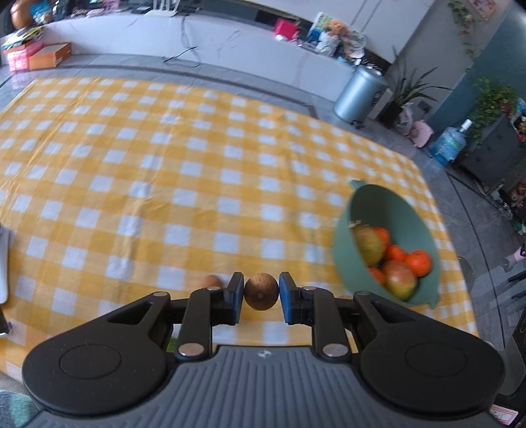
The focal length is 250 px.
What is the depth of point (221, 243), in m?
0.307
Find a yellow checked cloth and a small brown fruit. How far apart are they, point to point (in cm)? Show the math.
Yellow checked cloth: at (134, 189), depth ~ 30.2 cm
Small brown fruit: at (262, 290), depth ~ 13.3 cm
Gap in the image plane ~ 19.4 cm
Depth gap = 30.2 - 13.3 = 16.9 cm
Total distance = sqrt(gap in the image plane**2 + depth gap**2) = sqrt(19.4**2 + 16.9**2) = 25.7 cm
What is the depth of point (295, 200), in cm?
39.0
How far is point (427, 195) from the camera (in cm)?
59.4
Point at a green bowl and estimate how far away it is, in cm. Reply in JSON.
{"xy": [375, 205], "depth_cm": 38.1}
